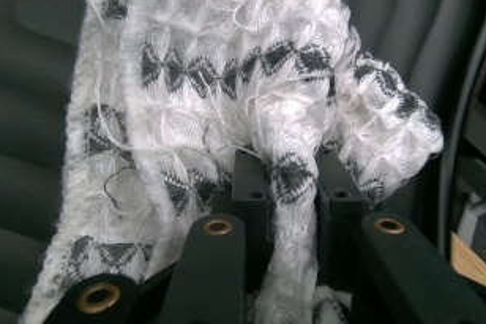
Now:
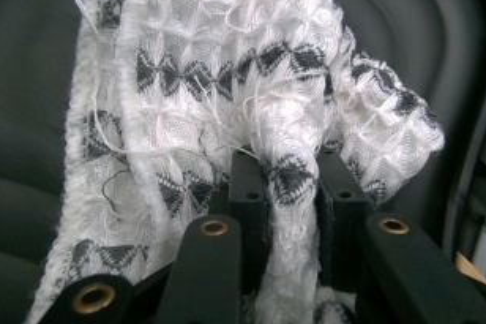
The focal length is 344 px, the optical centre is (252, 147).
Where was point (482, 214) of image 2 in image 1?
[465, 191]
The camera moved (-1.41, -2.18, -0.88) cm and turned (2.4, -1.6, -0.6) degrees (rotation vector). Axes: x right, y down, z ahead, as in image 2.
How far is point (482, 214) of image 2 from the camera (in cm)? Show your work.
Same point in image 1: (465, 191)
Lens distortion: small
With the camera's turn undone = (465, 191) rotated by (-2.4, 1.6, 0.6) degrees = (479, 209)
Disparity in y = 209 - 214 = -5 px, too small to triangulate
Estimated depth ≈ 157.7 cm
